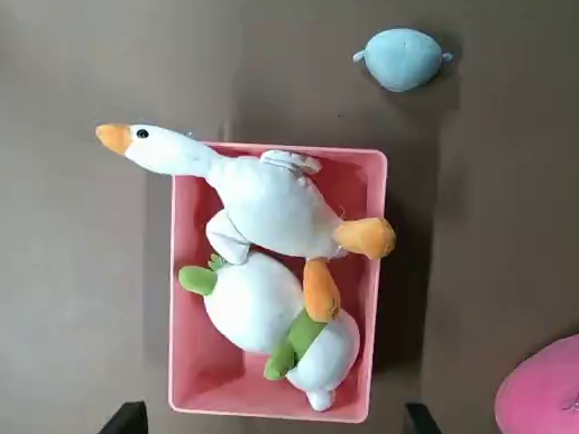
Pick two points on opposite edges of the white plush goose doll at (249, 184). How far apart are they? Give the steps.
Real size ≈ 12.9 cm
Opposite edges: (207, 232), (279, 151)
Size in the image = √((279 - 207)² + (232 - 151)²) = 108 px
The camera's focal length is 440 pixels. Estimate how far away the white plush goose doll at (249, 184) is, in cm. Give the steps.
Depth = focal length · real size / size in the image = 440 · 12.9 / 108 = 52.6 cm
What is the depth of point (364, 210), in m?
0.585
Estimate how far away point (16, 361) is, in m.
0.633
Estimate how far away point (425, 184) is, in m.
0.581
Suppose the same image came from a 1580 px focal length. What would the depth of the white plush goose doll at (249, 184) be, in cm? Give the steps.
Depth = focal length · real size / size in the image = 1580 · 12.9 / 108 = 188.7 cm
